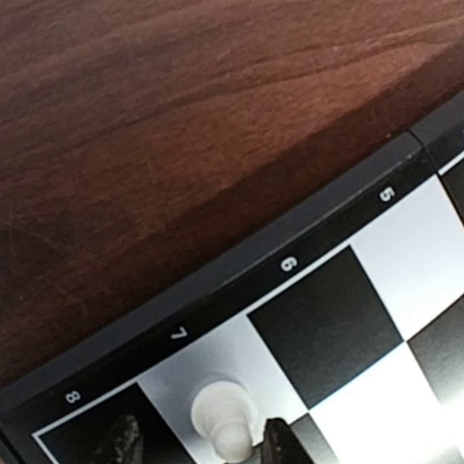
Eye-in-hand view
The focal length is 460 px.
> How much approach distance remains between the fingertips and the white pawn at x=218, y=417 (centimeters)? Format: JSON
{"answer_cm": 0.7}
